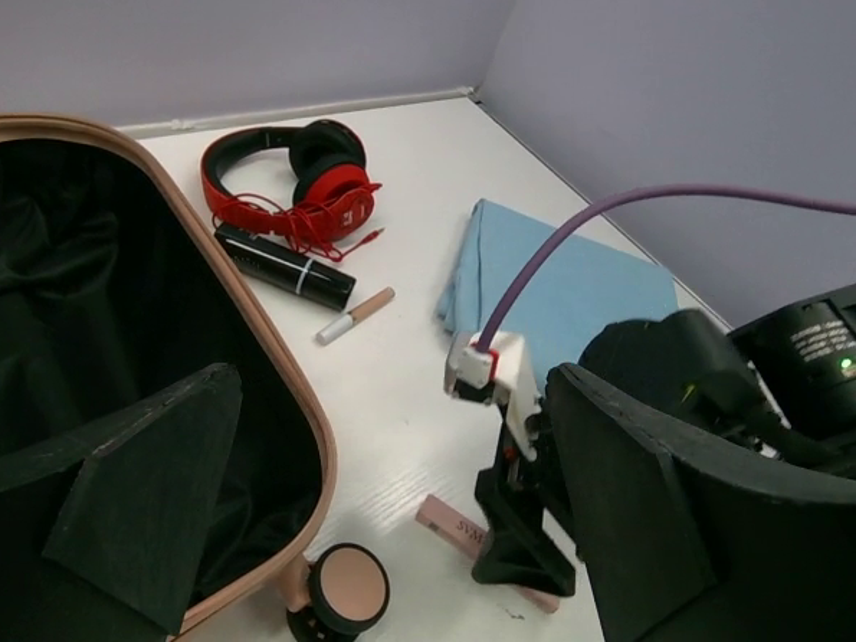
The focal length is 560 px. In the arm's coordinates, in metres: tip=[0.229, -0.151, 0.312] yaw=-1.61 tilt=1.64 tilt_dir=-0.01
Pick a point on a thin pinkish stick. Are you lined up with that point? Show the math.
Thin pinkish stick: pixel (356, 315)
Going straight down, the gripper lands at: (263, 640)
Error right in the picture: about 0.039 m
Error up in the picture: about 0.285 m
Picture right, in the arm's axes = (cos(yaw), sin(yaw)) = (cos(-1.61), sin(-1.61)) = (-0.039, -0.999)
Picture up, in the arm's axes = (-sin(yaw), cos(yaw)) = (0.999, -0.039)
Move = error right * picture right + error up * picture up = 0.039 * (-0.039, -0.999) + 0.285 * (0.999, -0.039) = (0.283, -0.050) m
Target = tip + move = (0.229, -0.151) + (0.283, -0.050) = (0.512, -0.201) m
Distance to move = sqrt(0.283^2 + (-0.050)^2) = 0.287 m
Lined up (within 0.02 m)? 0.287 >= 0.02, so no
